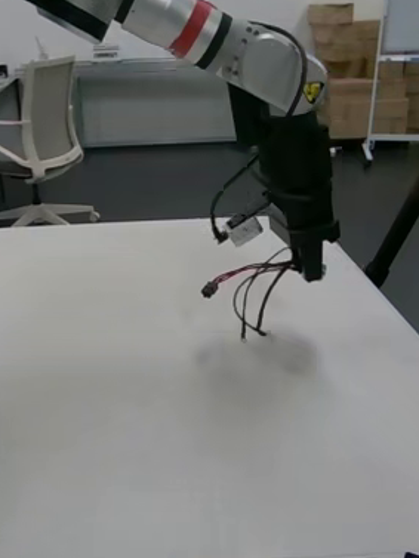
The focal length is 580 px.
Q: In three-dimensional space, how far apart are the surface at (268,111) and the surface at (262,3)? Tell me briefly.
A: roughly 4.38 metres
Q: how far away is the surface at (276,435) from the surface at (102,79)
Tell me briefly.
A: Around 4.68 metres.
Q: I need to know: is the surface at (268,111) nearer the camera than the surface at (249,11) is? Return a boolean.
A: True
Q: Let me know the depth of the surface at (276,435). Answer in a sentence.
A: I'd say 0.62 metres.
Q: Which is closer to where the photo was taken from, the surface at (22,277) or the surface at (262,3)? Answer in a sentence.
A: The surface at (22,277) is closer.
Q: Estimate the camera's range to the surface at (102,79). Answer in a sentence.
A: The depth is 4.82 metres.
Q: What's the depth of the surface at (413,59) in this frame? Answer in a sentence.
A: The surface at (413,59) sits about 4.56 metres away.
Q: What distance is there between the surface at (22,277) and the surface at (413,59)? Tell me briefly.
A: About 4.35 metres apart.
